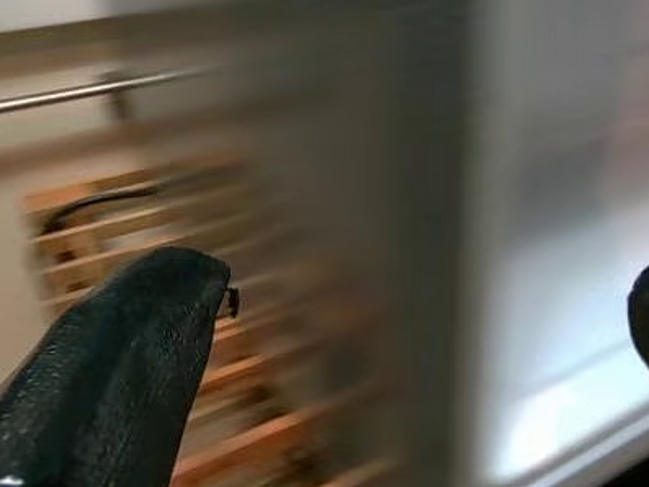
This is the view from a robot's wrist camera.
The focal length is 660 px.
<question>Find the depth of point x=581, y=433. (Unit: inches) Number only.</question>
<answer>10.2</answer>
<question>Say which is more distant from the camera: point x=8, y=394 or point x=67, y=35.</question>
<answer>point x=67, y=35</answer>
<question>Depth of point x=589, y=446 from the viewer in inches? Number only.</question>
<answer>10.2</answer>
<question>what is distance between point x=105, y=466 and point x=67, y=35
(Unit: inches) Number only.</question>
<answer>18.9</answer>
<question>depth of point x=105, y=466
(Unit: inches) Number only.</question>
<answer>2.6</answer>
